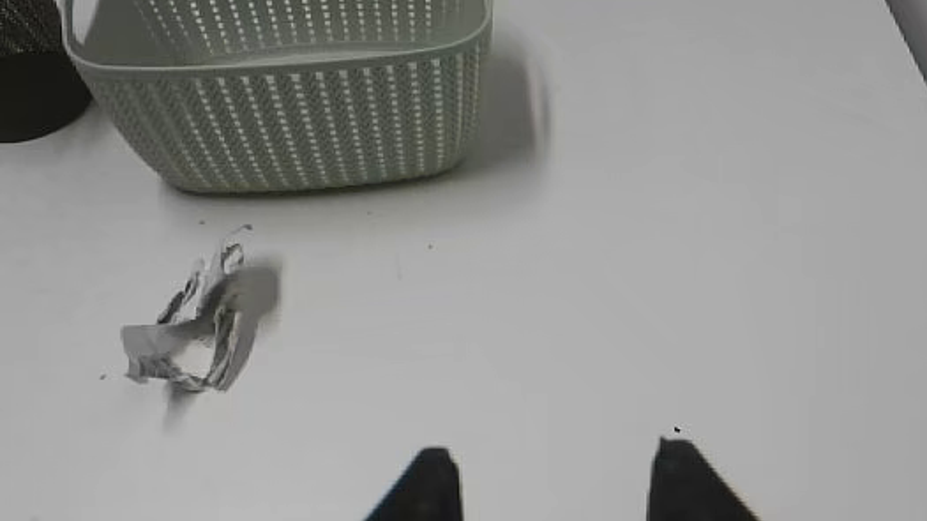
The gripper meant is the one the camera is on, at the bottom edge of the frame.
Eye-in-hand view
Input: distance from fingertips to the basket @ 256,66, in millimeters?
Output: 338
